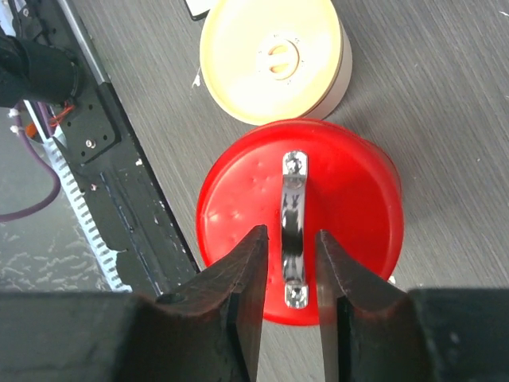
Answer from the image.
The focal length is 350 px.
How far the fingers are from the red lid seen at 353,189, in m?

0.037

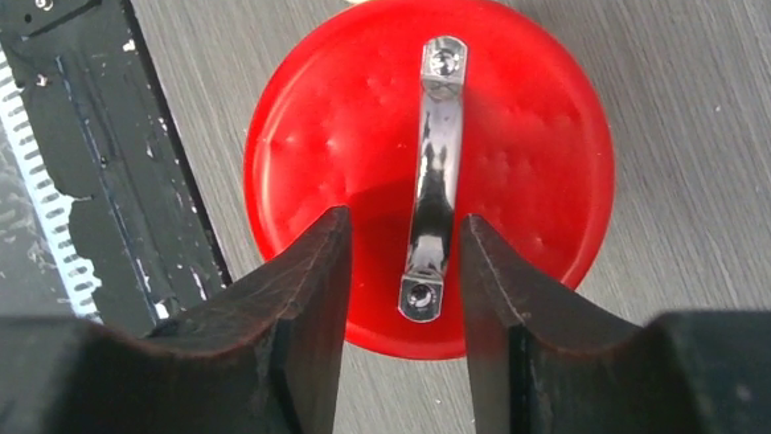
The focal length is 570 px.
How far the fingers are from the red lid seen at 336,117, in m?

0.035

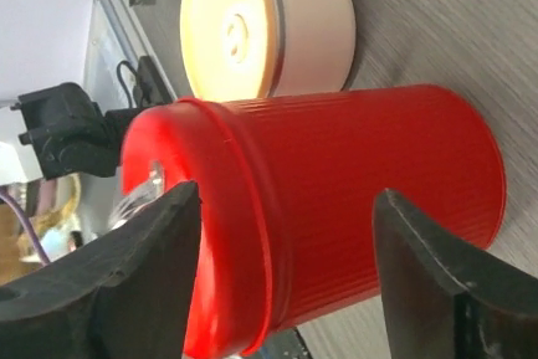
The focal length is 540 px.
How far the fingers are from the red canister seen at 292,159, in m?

0.056

